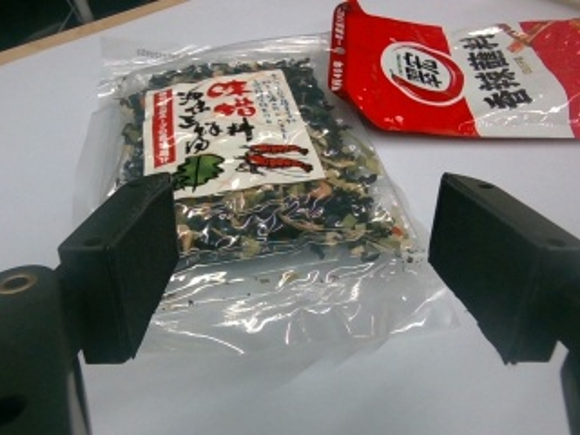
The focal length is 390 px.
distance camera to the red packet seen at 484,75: 29.8 cm
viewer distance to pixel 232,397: 16.4 cm
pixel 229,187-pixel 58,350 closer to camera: pixel 58,350
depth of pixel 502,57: 30.8 cm
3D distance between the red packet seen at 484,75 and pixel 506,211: 25.5 cm
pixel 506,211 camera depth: 8.8 cm
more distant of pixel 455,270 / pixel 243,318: pixel 243,318
